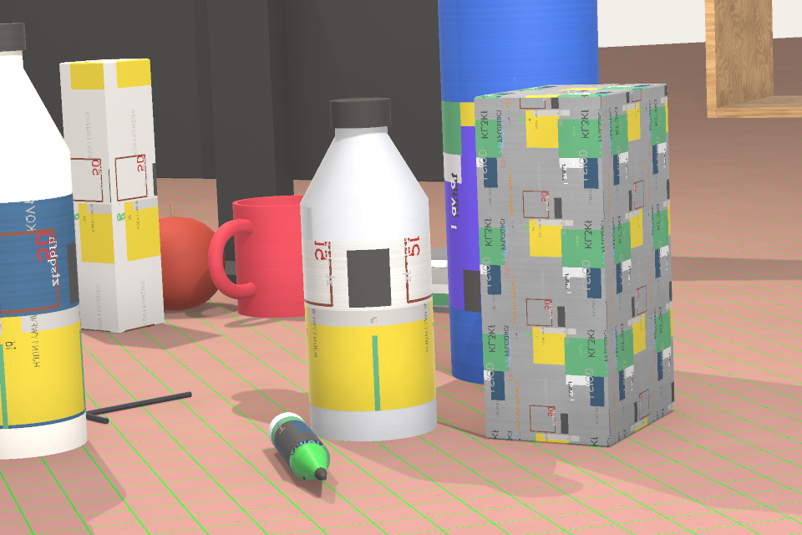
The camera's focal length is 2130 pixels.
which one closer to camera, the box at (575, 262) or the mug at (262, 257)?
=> box
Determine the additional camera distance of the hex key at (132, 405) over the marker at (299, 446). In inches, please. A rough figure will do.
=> 7
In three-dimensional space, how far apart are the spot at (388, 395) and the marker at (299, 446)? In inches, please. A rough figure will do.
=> 3
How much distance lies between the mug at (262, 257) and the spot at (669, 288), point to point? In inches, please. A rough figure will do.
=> 17
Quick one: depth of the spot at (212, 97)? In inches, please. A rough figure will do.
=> 65
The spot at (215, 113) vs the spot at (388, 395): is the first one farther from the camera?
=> Yep.
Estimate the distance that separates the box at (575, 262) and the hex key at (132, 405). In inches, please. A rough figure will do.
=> 11
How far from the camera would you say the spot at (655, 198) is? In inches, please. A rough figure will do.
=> 41
